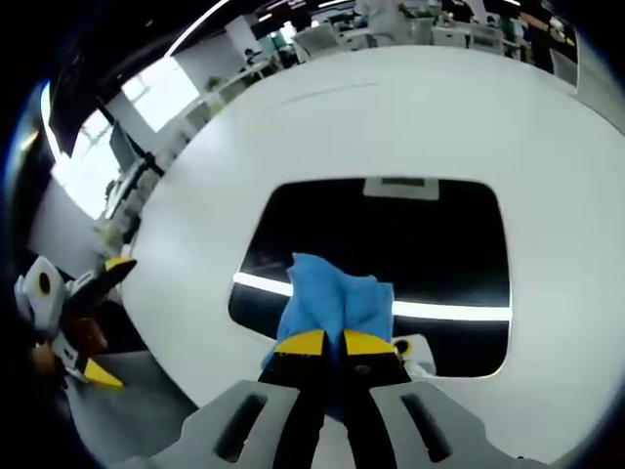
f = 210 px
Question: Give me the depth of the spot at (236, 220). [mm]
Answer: 239 millimetres

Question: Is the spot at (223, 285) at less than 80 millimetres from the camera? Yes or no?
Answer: no

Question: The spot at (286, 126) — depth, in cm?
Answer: 33.3 centimetres

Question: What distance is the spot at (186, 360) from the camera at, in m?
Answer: 0.163 metres

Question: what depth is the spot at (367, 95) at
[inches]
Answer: 12.1 inches

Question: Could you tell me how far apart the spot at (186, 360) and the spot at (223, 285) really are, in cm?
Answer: 10.4 centimetres

